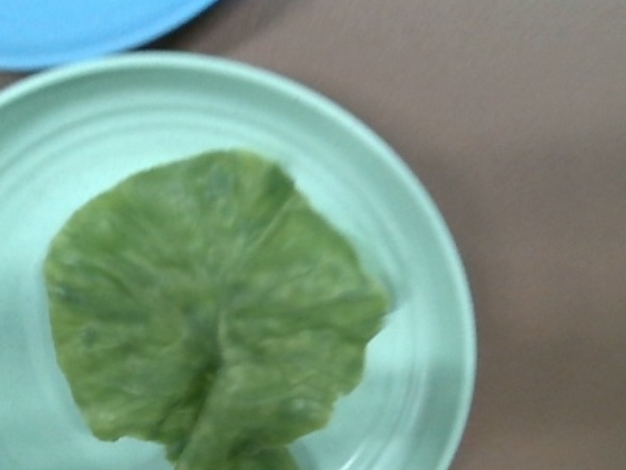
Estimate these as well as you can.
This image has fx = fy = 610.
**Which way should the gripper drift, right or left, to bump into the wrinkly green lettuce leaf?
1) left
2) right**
1)

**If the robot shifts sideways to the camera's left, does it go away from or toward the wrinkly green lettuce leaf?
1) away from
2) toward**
2)

